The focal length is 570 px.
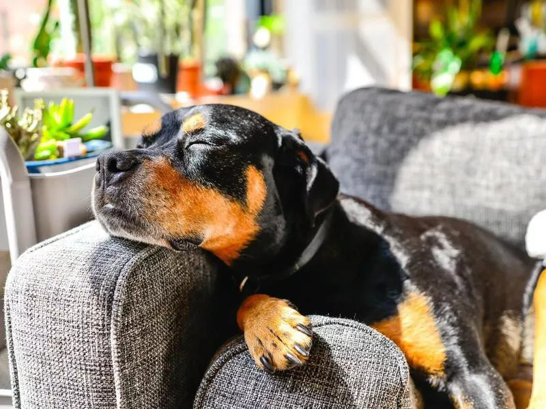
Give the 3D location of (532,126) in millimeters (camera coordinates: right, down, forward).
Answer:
(824, -248, 1799)

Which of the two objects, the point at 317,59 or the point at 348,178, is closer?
the point at 348,178

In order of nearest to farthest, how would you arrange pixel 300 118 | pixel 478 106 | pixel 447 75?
pixel 478 106 < pixel 300 118 < pixel 447 75

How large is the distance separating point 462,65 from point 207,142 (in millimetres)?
5508

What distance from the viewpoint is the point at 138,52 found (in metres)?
3.28

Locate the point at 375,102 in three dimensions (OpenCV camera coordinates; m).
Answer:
(0.38, -0.38, 2.09)

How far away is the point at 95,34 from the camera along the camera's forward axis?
3.40 metres

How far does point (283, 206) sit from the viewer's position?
1.37 meters

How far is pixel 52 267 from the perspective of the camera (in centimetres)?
107

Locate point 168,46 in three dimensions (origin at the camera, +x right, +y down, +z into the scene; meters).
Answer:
(-0.65, -0.97, 3.49)

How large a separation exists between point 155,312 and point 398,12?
14.9 feet

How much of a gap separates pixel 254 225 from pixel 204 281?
18 centimetres

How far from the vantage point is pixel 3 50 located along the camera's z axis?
2939 millimetres

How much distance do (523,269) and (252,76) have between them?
2.80m

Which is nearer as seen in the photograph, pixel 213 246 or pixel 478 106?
pixel 213 246

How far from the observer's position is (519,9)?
6.70 metres

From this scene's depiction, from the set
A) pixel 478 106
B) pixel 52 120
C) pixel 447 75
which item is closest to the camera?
pixel 52 120

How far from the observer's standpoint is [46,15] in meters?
2.17

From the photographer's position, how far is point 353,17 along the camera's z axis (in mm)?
4926

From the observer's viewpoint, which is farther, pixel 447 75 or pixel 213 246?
pixel 447 75

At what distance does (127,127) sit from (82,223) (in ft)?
4.44

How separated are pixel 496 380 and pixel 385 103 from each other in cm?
111

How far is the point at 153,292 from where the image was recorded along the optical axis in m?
1.10
